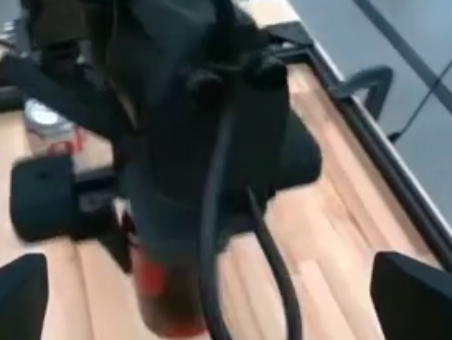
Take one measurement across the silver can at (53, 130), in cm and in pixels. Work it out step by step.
True span ≈ 6.1 cm
Edges: (25, 125), (82, 137)
Apparent span = √((82 − 25)² + (137 − 125)²) = 58 px
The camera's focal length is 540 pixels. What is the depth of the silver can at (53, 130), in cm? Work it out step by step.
Depth = focal length × true span / apparent span = 540 × 6.1 / 58 = 56.8 cm
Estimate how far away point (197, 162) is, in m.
0.221
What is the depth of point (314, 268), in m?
0.593
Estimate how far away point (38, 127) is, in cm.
56.7
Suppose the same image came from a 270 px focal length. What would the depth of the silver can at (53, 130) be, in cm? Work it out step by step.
Depth = focal length × true span / apparent span = 270 × 6.1 / 58 = 28.4 cm
